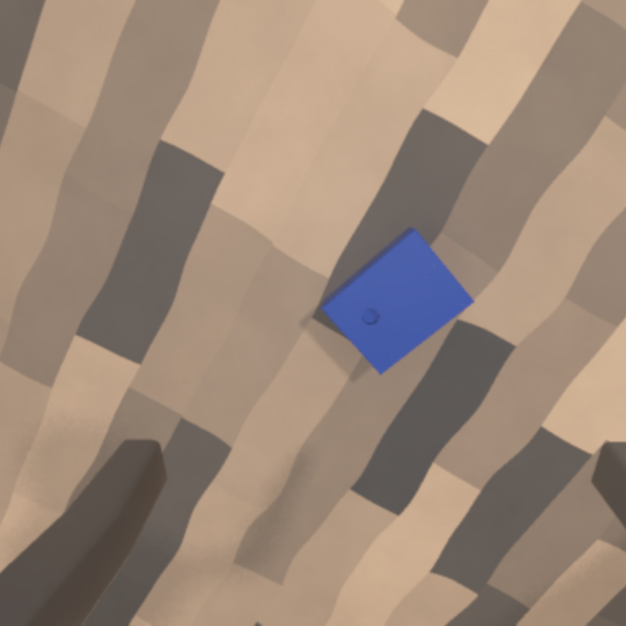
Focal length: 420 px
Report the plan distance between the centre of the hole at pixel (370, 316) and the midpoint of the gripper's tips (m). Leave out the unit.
0.005
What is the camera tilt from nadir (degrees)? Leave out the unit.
15
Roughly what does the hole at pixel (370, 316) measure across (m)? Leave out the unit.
0.009
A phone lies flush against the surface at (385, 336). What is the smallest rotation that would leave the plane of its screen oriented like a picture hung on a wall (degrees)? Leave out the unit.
90
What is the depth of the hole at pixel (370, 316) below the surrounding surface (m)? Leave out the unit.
0.003
